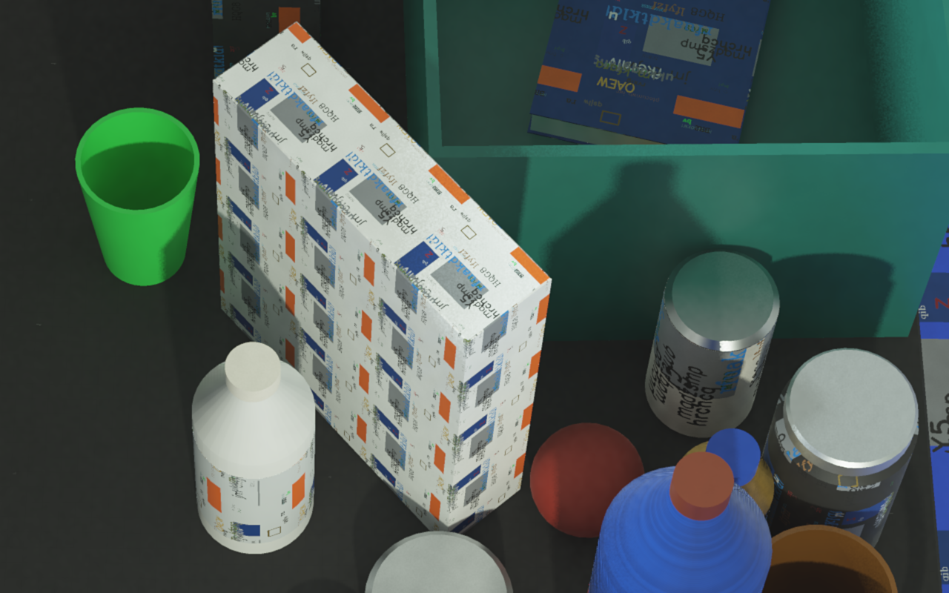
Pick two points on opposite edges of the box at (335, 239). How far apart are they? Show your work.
True span ≈ 26.7 cm
Edge pixels: (214, 110), (526, 443)
Span in the image = √((526 − 214)² + (443 − 110)²) = 456 px
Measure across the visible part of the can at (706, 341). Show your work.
True span ≈ 6.5 cm
Edge pixels: (656, 328), (765, 358)
Span in the image = √((765 − 656)² + (358 − 328)²) = 113 px
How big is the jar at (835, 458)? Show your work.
True span ≈ 10.4 cm
Edge pixels: (816, 524), (868, 351)
Span in the image = √((868 − 816)² + (524 − 351)²) = 181 px
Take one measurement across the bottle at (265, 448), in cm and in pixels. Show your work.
True span ≈ 6.7 cm
Edge pixels: (193, 448), (313, 448)
Span in the image = 313 − 193 = 120 px
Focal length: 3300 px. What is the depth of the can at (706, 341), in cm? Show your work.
Distance = focal length × true span / span in the image = 3300 × 6.5 / 113 = 189.8 cm
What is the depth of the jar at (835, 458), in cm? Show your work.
Distance = focal length × true span / span in the image = 3300 × 10.4 / 181 = 189.6 cm
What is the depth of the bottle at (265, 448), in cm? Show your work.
Distance = focal length × true span / span in the image = 3300 × 6.7 / 120 = 184.2 cm
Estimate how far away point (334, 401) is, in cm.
192.3
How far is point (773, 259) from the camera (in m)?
1.910
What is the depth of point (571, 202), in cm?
184.2
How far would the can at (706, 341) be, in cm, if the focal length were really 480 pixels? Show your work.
Distance = focal length × true span / span in the image = 480 × 6.5 / 113 = 27.6 cm
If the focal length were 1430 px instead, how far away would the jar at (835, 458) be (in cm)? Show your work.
Distance = focal length × true span / span in the image = 1430 × 10.4 / 181 = 82.2 cm
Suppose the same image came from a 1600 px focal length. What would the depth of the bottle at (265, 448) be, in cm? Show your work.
Distance = focal length × true span / span in the image = 1600 × 6.7 / 120 = 89.3 cm
